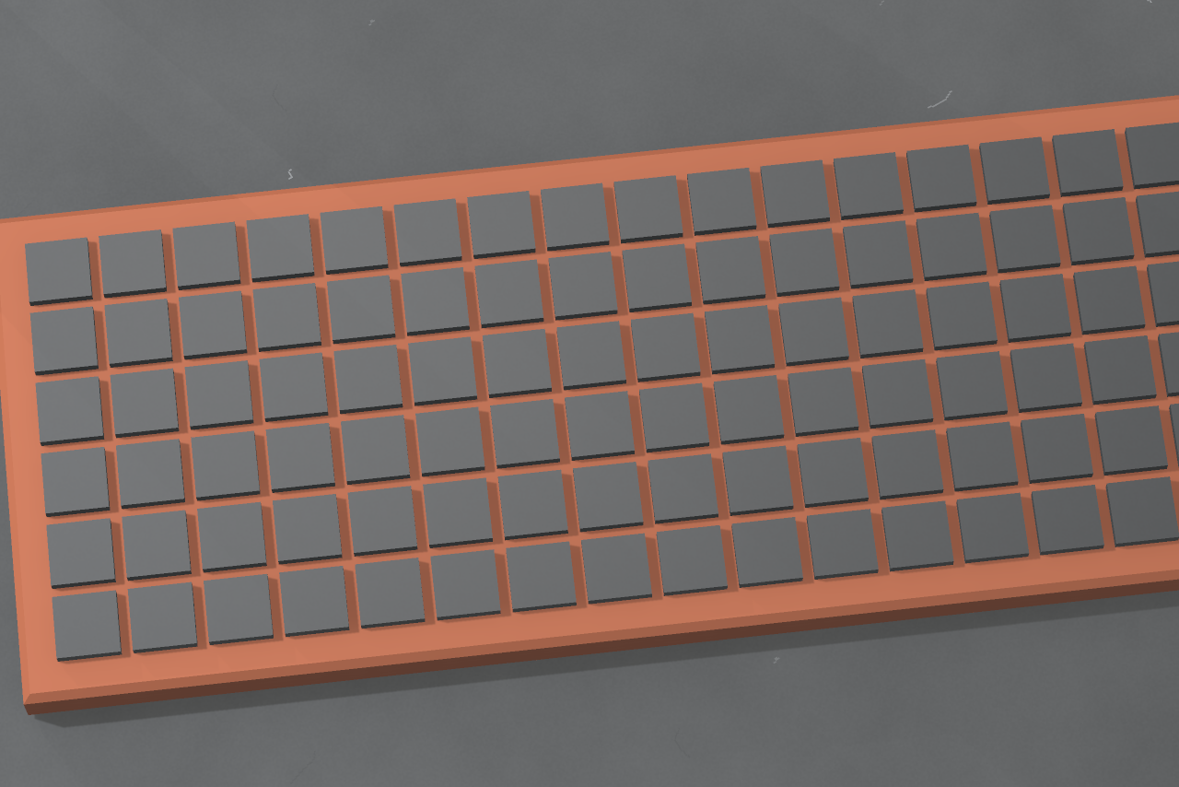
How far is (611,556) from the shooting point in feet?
3.855

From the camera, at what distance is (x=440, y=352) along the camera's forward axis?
3.914 feet

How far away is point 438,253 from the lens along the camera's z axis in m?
1.202

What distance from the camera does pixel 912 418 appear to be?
1.187m

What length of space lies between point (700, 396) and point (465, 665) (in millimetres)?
90

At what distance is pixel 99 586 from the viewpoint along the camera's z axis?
1.176m

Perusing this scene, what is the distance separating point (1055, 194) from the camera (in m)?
1.210

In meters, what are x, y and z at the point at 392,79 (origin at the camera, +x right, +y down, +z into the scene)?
(-0.052, -0.083, 1.236)

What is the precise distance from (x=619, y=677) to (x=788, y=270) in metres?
0.113

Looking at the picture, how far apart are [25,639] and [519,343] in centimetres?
14.5

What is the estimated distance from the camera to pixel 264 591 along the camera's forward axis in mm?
1173

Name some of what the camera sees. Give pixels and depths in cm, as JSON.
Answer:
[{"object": "keyboard", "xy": [592, 404], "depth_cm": 118.8}]

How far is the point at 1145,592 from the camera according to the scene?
118.5 cm

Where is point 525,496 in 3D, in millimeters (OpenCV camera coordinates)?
(-16, 26, 1180)

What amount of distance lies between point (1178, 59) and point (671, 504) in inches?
7.35
